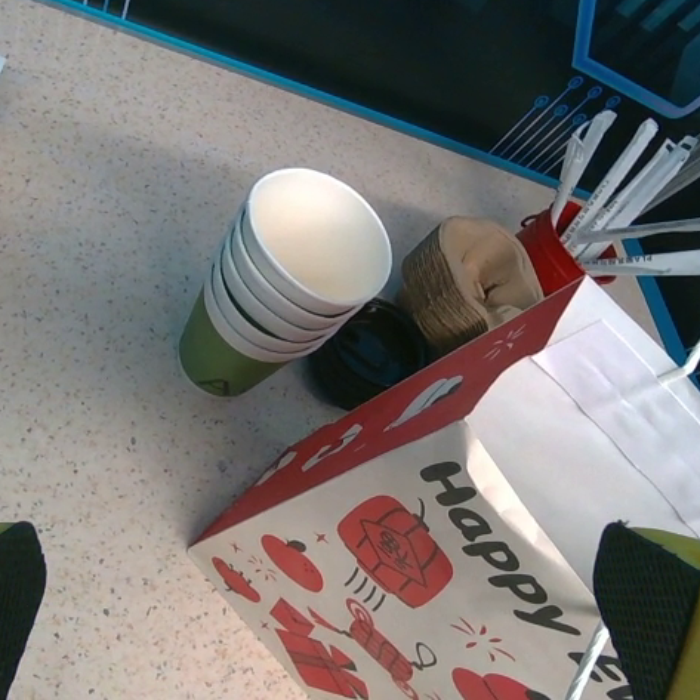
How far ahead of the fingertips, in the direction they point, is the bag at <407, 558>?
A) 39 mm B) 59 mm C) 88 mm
C
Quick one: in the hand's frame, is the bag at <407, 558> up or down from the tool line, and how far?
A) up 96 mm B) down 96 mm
B
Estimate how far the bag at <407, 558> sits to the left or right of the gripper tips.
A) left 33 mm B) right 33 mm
B
